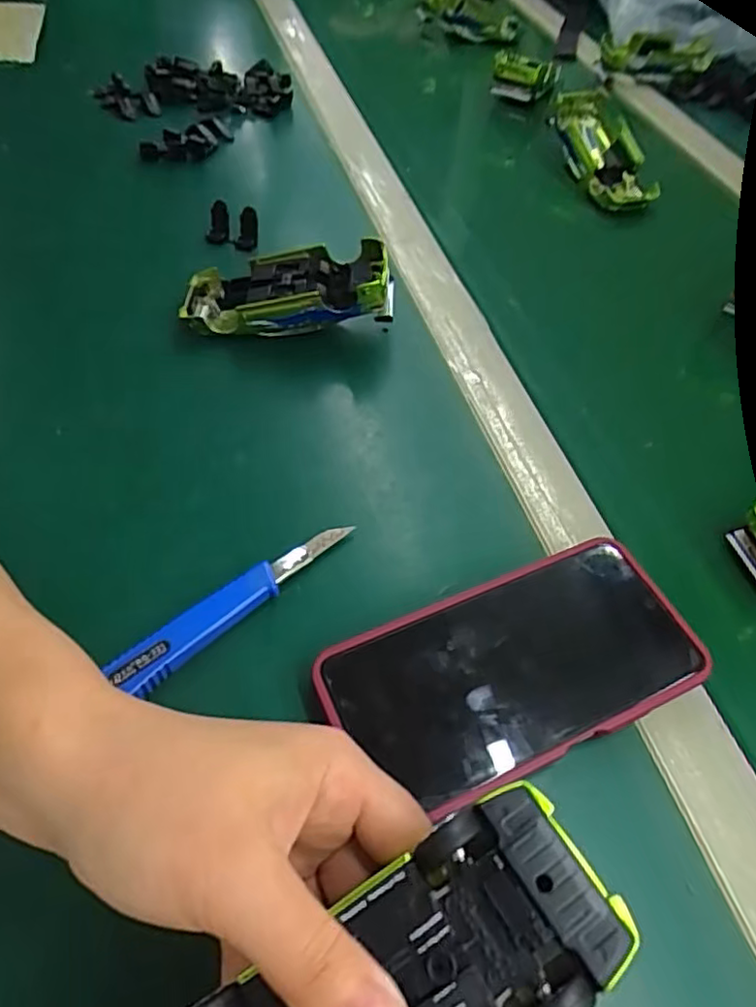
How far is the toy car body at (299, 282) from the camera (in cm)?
40.9
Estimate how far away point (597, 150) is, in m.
0.545
